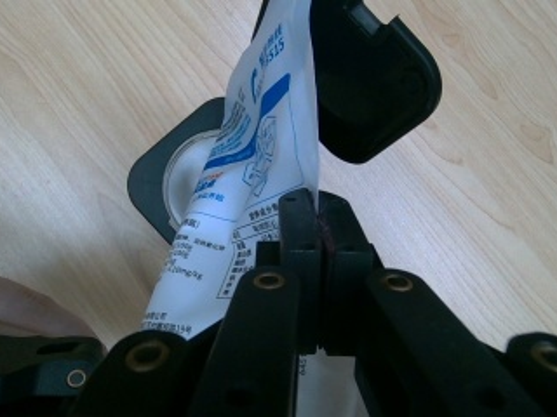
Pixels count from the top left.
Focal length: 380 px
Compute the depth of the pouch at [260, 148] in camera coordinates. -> 0.134 meters.
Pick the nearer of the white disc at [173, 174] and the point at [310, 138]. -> The point at [310, 138].
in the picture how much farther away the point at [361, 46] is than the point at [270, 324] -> 0.063 meters.
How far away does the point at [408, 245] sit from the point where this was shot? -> 0.275 meters.
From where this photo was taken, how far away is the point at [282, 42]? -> 0.103 meters.
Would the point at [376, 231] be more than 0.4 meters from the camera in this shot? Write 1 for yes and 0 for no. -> 0
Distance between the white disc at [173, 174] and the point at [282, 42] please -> 0.097 meters.
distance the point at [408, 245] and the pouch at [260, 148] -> 0.179 meters.
